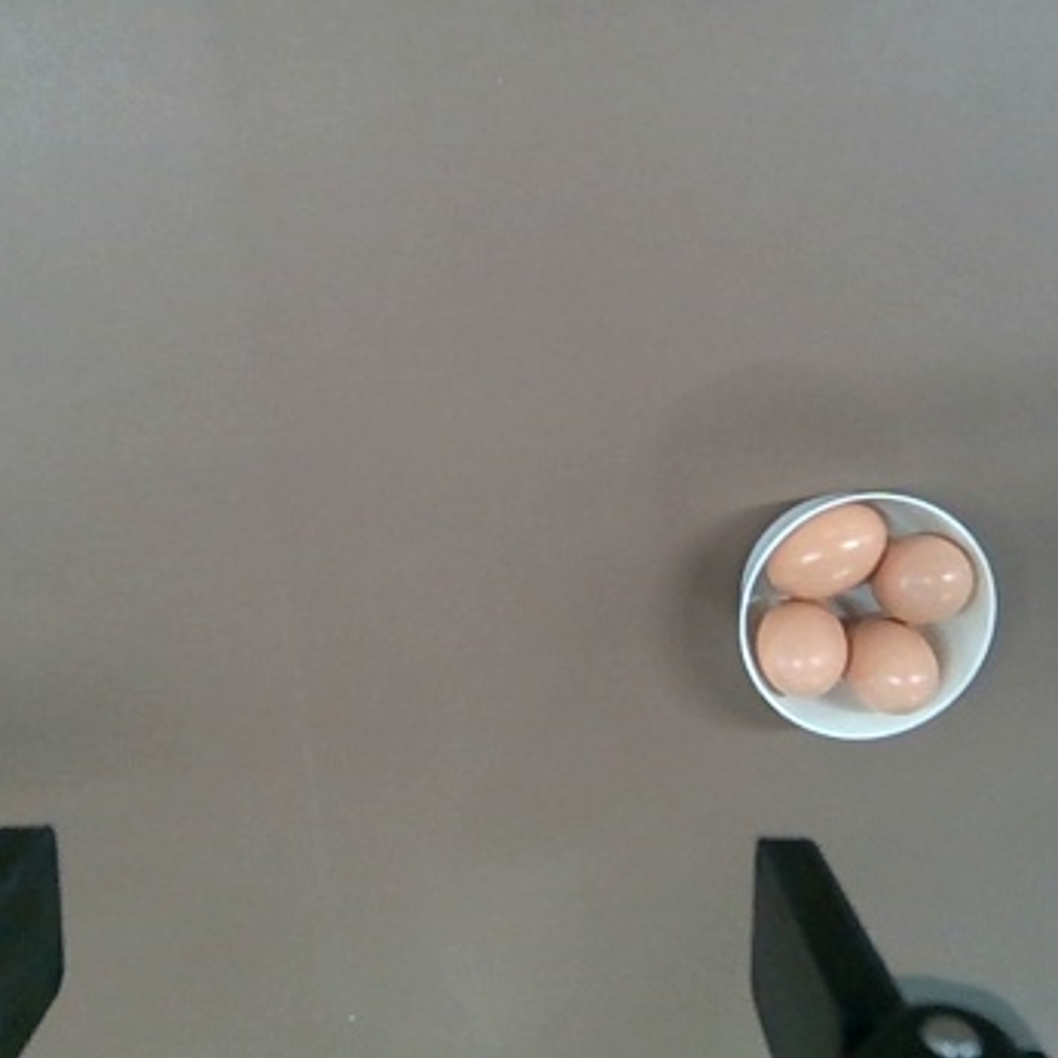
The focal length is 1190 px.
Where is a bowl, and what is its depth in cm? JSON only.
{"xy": [836, 713], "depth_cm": 55.0}
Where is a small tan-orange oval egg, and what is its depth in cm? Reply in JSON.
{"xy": [830, 554], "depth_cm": 53.8}
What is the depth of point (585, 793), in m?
0.600
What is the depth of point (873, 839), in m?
0.609
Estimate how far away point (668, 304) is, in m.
0.550
